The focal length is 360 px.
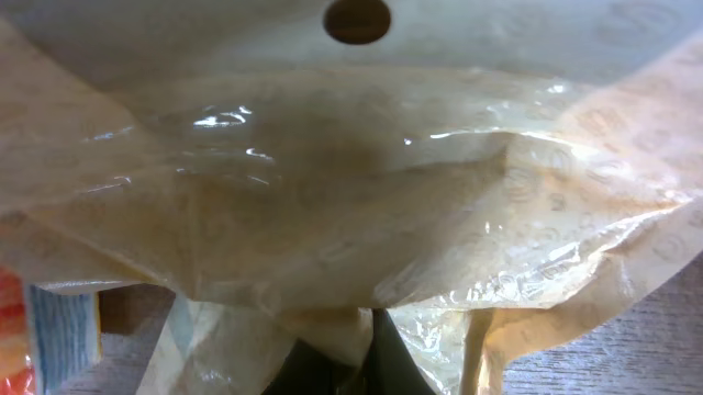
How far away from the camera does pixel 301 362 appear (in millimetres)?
64

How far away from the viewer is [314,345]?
0.234 ft

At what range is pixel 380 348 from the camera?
0.071m

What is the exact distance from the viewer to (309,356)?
0.067m

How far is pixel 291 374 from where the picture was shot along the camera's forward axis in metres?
0.061
